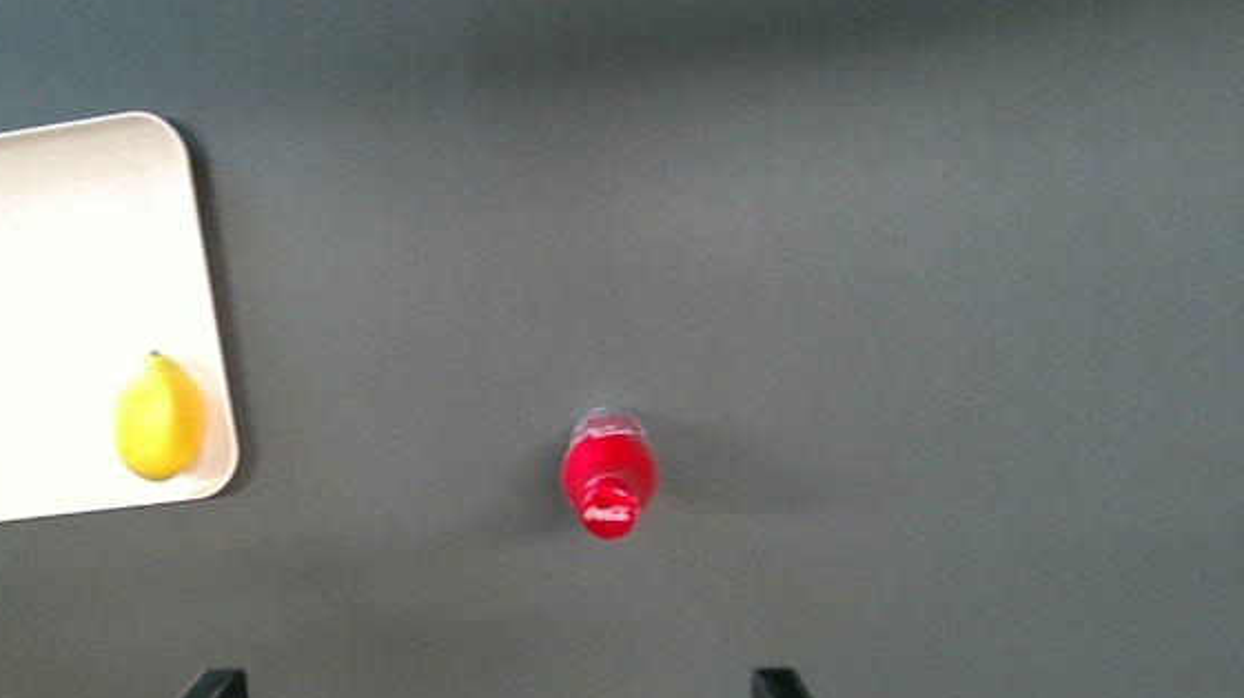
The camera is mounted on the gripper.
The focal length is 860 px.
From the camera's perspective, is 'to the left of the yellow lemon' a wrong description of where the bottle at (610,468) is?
yes
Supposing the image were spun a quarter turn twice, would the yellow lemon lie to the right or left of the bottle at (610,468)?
right
